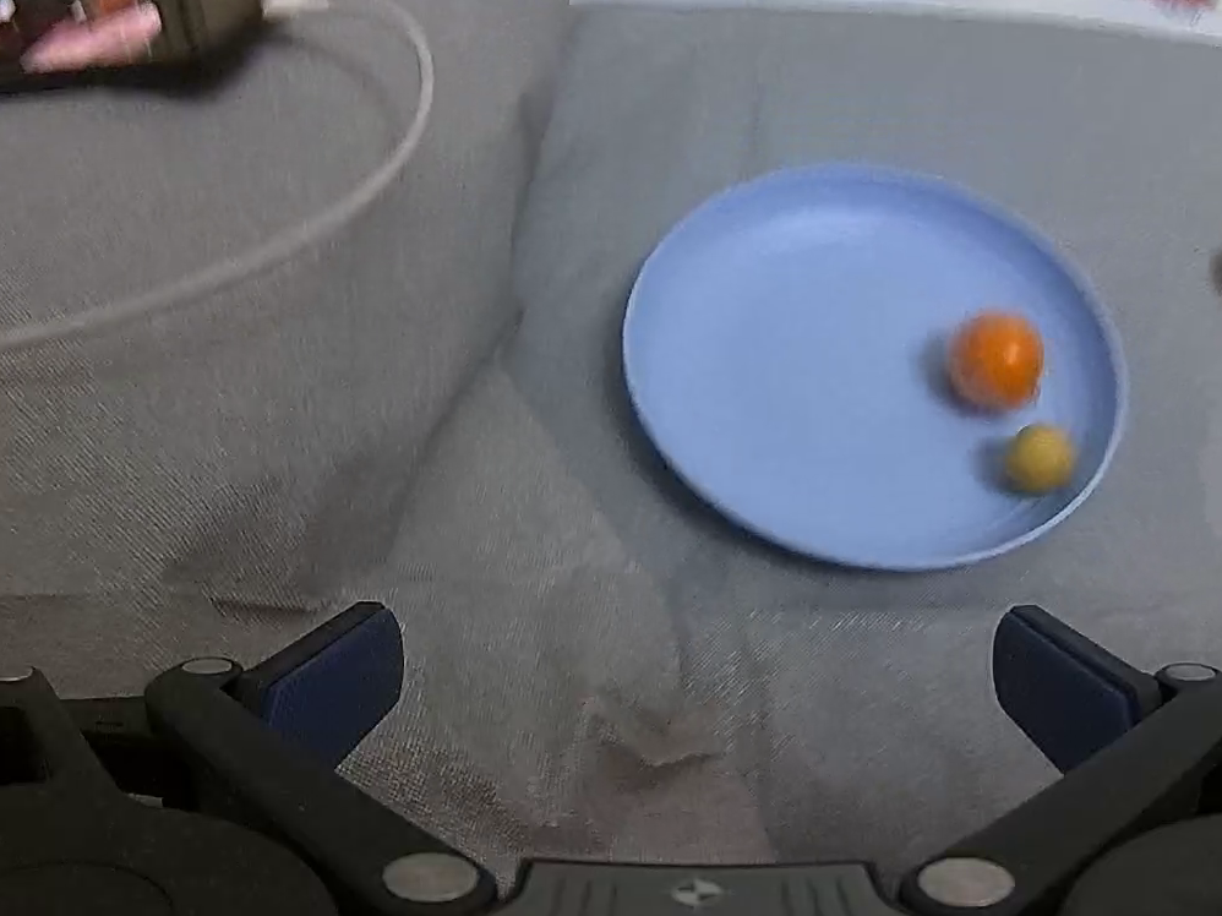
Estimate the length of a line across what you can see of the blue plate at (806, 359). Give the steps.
Real size ≈ 19.6 cm
Opposite edges: (624, 311), (1120, 426)
Size in the image = √((1120 − 624)² + (426 − 311)²) = 509 px
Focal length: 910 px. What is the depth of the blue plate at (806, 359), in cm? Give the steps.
Depth = focal length × real size / size in the image = 910 × 19.6 / 509 = 35.0 cm
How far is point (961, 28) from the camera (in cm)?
52.2
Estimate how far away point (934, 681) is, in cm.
28.5
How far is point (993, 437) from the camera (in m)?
0.336
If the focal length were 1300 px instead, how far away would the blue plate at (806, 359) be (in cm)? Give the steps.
Depth = focal length × real size / size in the image = 1300 × 19.6 / 509 = 50.1 cm
